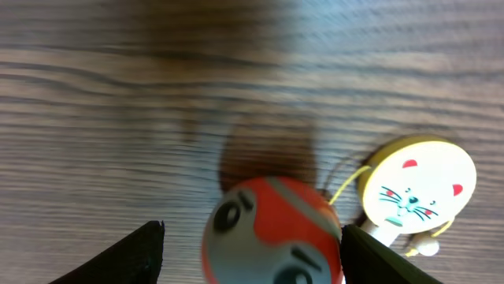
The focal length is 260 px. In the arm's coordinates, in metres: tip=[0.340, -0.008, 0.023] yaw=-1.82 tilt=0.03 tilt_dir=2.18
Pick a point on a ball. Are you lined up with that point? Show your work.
Ball: pixel (272, 233)
Going straight down, the gripper lands at: (251, 233)
Gap right in the picture ≈ 0.007 m
Gap up in the picture ≈ 0.009 m
Picture right, in the arm's axes = (cos(yaw), sin(yaw)) = (cos(-1.82), sin(-1.82)) = (-0.247, -0.969)
Picture up, in the arm's axes = (-sin(yaw), cos(yaw)) = (0.969, -0.247)
Move = gap right × picture right + gap up × picture up = 0.007 × (-0.247, -0.969) + 0.009 × (0.969, -0.247) = (0.007, -0.009) m
Target = tip + move = (0.340, -0.008) + (0.007, -0.009) = (0.347, -0.017) m
Length of the move = √(0.007² + (-0.009)²) = 0.011 m
Lined up (within 0.02 m)? 0.011 < 0.02, so yes
